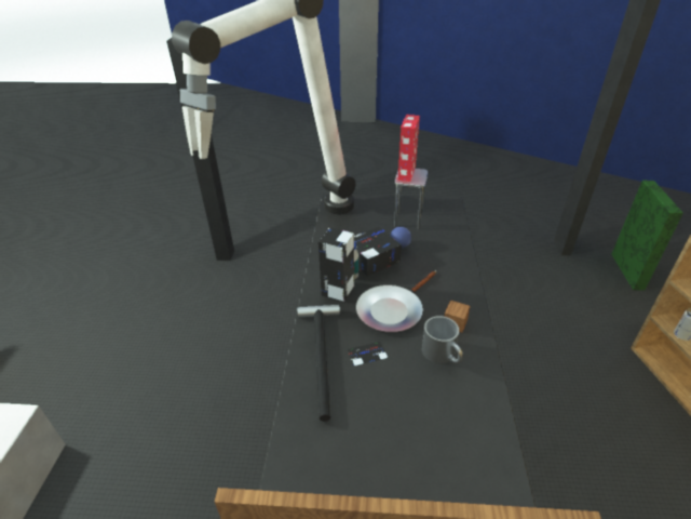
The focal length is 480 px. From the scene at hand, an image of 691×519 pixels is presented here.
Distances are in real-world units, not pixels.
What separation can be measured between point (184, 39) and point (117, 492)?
1.61m

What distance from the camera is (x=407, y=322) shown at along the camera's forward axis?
4.042ft

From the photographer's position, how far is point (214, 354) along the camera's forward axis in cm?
230.4

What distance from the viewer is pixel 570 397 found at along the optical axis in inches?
81.96

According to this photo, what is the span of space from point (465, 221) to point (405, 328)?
1.871ft

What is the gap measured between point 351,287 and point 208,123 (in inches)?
22.45

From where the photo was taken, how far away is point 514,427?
1004 mm

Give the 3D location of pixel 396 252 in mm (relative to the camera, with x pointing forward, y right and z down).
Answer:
(1416, 153, -21)

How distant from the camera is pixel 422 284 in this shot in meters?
1.36

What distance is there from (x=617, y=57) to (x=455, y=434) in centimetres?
211.4

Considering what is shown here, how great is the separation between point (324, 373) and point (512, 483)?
44.3cm

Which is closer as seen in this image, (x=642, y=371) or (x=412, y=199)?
(x=412, y=199)

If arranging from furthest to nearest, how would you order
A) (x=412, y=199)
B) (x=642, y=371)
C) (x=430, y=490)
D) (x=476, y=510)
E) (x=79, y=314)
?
(x=79, y=314)
(x=642, y=371)
(x=412, y=199)
(x=430, y=490)
(x=476, y=510)

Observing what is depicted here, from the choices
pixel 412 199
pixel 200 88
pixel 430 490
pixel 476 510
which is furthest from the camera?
pixel 412 199

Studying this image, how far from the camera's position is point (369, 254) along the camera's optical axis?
137.4cm

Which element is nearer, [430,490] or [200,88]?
[430,490]

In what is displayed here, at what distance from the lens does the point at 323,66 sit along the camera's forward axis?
1338mm

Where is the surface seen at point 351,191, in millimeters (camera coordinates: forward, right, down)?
(1641, 20, -233)

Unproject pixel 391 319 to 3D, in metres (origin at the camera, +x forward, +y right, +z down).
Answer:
(1.253, 0.121, 0.158)

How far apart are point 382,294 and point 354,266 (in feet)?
0.38

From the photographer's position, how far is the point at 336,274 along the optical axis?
1.26 m

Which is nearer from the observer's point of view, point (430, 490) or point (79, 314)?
point (430, 490)

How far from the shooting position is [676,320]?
2120mm
